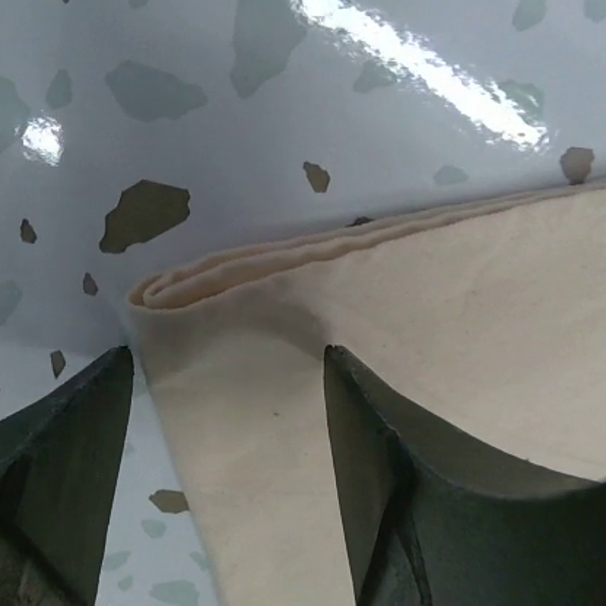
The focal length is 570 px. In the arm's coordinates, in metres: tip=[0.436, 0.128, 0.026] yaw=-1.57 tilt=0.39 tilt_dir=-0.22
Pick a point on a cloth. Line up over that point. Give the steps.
Cloth: pixel (548, 320)
Where the gripper would land: (228, 347)
Error right in the picture ≈ 0.092 m
Error up in the picture ≈ 0.001 m
Picture right, in the arm's axes = (cos(yaw), sin(yaw)) = (cos(-1.57), sin(-1.57)) = (0.001, -1.000)
Picture up, in the arm's axes = (-sin(yaw), cos(yaw)) = (1.000, 0.001)
Move = error right × picture right + error up × picture up = 0.092 × (0.001, -1.000) + 0.001 × (1.000, 0.001) = (0.001, -0.092) m
Goal = tip + move = (0.436, 0.128) + (0.001, -0.092) = (0.437, 0.036) m
Distance to move = √(0.001² + (-0.092)²) = 0.092 m
Already lined up (within 0.02 m)? 0.092 ≥ 0.02, so no
